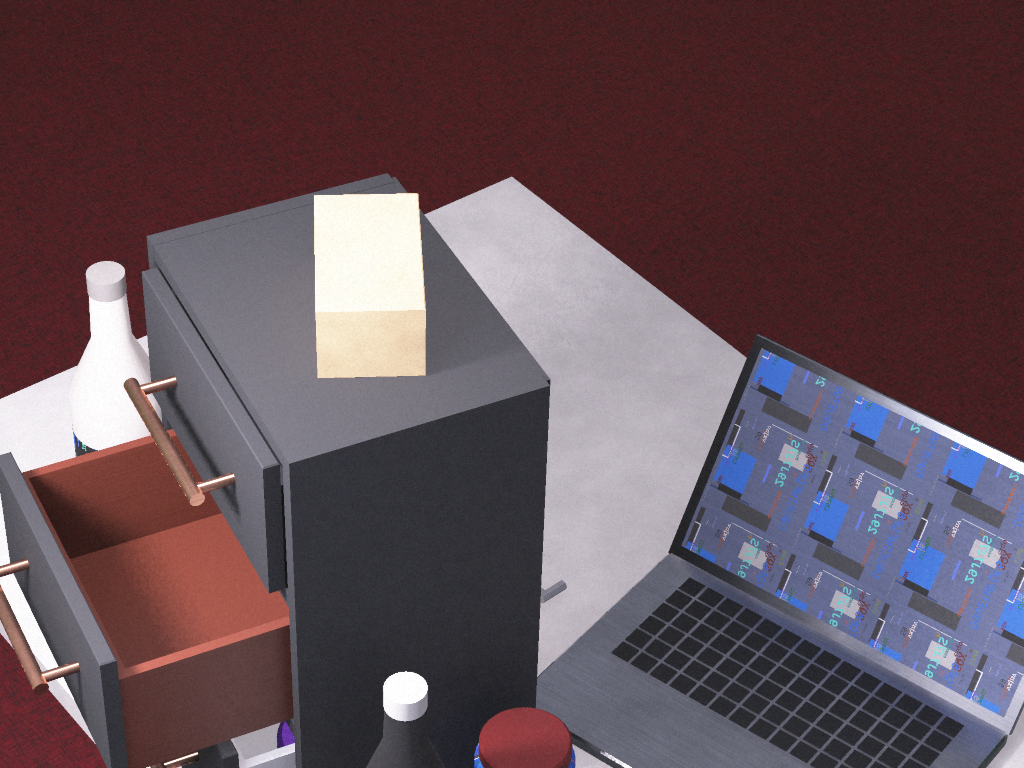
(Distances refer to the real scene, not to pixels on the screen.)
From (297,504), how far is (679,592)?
538 millimetres

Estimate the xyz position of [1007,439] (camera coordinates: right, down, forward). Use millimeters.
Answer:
(647, 72, 3359)

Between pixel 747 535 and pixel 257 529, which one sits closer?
pixel 257 529

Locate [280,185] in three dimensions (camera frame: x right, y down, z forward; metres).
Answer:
(-0.337, -0.289, 3.749)

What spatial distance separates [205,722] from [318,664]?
0.092 metres

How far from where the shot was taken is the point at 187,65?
398.4 cm

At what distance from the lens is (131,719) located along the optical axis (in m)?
1.765

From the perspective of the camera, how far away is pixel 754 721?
2.026m

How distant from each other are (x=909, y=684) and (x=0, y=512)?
30.76 inches

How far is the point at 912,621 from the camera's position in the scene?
206.1 cm

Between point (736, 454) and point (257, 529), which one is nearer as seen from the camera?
point (257, 529)

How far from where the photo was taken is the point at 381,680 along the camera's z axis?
1827 mm

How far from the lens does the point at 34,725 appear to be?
2.938 m

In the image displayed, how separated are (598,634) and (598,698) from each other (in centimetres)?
7.1

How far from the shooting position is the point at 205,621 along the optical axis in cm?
190.8

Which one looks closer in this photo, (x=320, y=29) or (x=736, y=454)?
(x=736, y=454)

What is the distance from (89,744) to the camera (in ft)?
9.575
